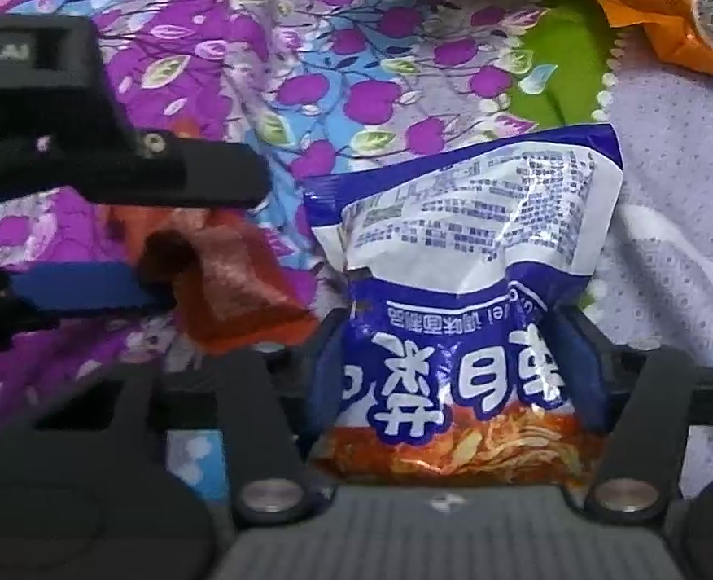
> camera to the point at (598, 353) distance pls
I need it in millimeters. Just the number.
101
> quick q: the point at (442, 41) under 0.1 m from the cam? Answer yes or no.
no
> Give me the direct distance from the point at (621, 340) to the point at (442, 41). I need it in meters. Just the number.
0.159
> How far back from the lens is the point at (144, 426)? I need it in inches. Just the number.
3.0
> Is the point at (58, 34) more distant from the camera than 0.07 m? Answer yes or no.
yes
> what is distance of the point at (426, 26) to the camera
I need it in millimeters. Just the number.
262
